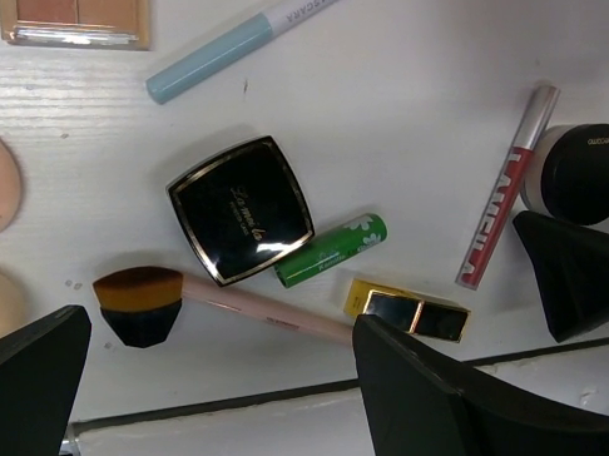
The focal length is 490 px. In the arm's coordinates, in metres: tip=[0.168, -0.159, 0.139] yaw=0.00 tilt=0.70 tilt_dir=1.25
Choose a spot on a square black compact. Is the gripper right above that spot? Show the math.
Square black compact: pixel (239, 204)
Spot straight below the gripper: (167, 244)
Gap right in the picture ≈ 0.036 m
Gap up in the picture ≈ 0.023 m
Picture right, in the arm's axes = (cos(yaw), sin(yaw)) = (cos(0.00), sin(0.00)) = (1.000, 0.000)
Picture up, in the arm's axes = (-sin(yaw), cos(yaw)) = (0.000, 1.000)
Move = gap right * picture right + gap up * picture up = 0.036 * (1.000, 0.000) + 0.023 * (0.000, 1.000) = (0.036, 0.023) m
Target = tip + move = (0.168, -0.159) + (0.036, 0.023) = (0.204, -0.136) m
Length of the move = sqrt(0.036^2 + 0.023^2) = 0.043 m
Lined up (within 0.02 m)? 0.043 >= 0.02, so no
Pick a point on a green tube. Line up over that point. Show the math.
Green tube: pixel (365, 232)
Spot straight below the gripper: (167, 244)
Gap right in the picture ≈ 0.111 m
Gap up in the picture ≈ 0.006 m
Picture right, in the arm's axes = (cos(yaw), sin(yaw)) = (cos(0.00), sin(0.00)) = (1.000, 0.000)
Picture up, in the arm's axes = (-sin(yaw), cos(yaw)) = (0.000, 1.000)
Move = gap right * picture right + gap up * picture up = 0.111 * (1.000, 0.000) + 0.006 * (0.000, 1.000) = (0.111, 0.006) m
Target = tip + move = (0.168, -0.159) + (0.111, 0.006) = (0.279, -0.153) m
Length of the move = sqrt(0.111^2 + 0.006^2) = 0.111 m
Lined up to begin with (within 0.02 m)? 0.111 >= 0.02, so no
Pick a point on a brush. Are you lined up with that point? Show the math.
Brush: pixel (142, 297)
Spot straight below the gripper: (167, 244)
Gap right in the picture ≈ -0.016 m
Gap up in the picture ≈ -0.023 m
Picture right, in the arm's axes = (cos(yaw), sin(yaw)) = (cos(0.00), sin(0.00)) = (1.000, 0.000)
Picture up, in the arm's axes = (-sin(yaw), cos(yaw)) = (0.000, 1.000)
Move = gap right * picture right + gap up * picture up = -0.016 * (1.000, 0.000) + (-0.023) * (0.000, 1.000) = (-0.016, -0.023) m
Target = tip + move = (0.168, -0.159) + (-0.016, -0.023) = (0.152, -0.182) m
Length of the move = sqrt((-0.016)^2 + (-0.023)^2) = 0.028 m
Lined up (within 0.02 m)? 0.028 >= 0.02, so no
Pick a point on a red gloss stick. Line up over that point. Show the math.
Red gloss stick: pixel (545, 97)
Spot straight below the gripper: (167, 244)
Gap right in the picture ≈ 0.232 m
Gap up in the picture ≈ 0.085 m
Picture right, in the arm's axes = (cos(yaw), sin(yaw)) = (cos(0.00), sin(0.00)) = (1.000, 0.000)
Picture up, in the arm's axes = (-sin(yaw), cos(yaw)) = (0.000, 1.000)
Move = gap right * picture right + gap up * picture up = 0.232 * (1.000, 0.000) + 0.085 * (0.000, 1.000) = (0.232, 0.085) m
Target = tip + move = (0.168, -0.159) + (0.232, 0.085) = (0.400, -0.074) m
Length of the move = sqrt(0.232^2 + 0.085^2) = 0.247 m
Lined up to begin with (within 0.02 m)? 0.247 >= 0.02, so no
